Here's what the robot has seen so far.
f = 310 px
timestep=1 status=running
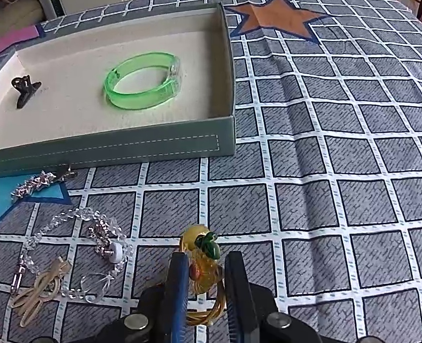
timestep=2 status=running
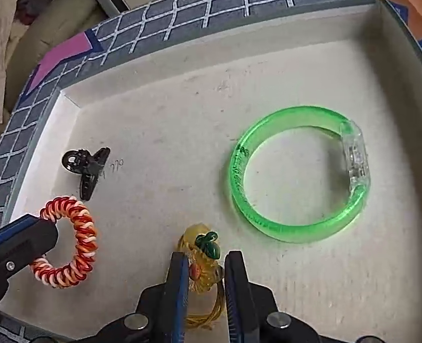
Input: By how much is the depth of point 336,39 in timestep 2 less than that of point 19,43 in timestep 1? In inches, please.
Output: 9.7
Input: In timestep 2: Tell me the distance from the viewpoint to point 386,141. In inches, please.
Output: 5.9
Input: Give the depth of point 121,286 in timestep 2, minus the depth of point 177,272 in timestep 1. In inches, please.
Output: 2.7
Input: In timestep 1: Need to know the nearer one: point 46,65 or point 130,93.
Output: point 130,93
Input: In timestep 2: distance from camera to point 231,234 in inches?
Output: 6.2
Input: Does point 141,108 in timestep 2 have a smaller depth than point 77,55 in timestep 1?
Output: Yes.
